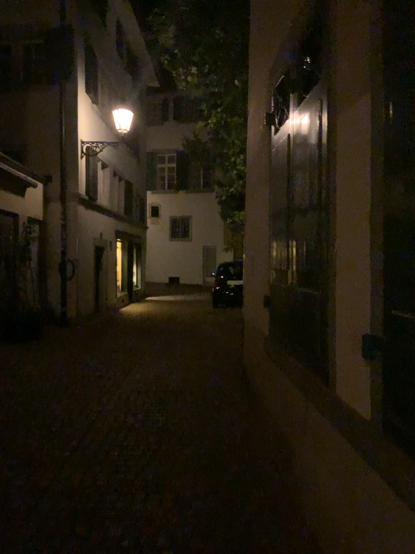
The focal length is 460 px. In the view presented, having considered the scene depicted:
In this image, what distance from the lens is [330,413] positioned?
2281 mm

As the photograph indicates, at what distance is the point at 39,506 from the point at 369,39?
312 centimetres

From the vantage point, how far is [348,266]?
213 cm

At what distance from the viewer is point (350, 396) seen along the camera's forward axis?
2088 mm

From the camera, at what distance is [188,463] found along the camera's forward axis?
3490 millimetres

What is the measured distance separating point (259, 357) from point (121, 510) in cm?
203

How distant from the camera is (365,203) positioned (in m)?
1.95

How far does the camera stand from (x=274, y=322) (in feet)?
11.6

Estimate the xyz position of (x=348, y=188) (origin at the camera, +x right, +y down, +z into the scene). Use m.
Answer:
(0.64, -0.38, 2.10)

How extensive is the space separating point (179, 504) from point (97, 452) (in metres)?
1.07

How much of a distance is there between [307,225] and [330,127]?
0.60m

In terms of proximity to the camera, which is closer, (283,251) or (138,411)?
(283,251)

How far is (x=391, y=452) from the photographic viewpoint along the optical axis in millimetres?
1609

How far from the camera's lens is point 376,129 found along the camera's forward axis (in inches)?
69.1

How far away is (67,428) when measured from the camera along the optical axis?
13.8ft

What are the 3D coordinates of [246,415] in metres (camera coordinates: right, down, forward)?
(0.39, 1.40, 4.50)

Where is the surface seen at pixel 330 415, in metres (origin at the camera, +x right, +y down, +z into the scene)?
(0.61, 0.71, 2.28)

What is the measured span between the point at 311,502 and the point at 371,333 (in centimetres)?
127

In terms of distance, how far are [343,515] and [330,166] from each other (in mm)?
1628

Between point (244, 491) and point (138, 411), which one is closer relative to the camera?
point (244, 491)
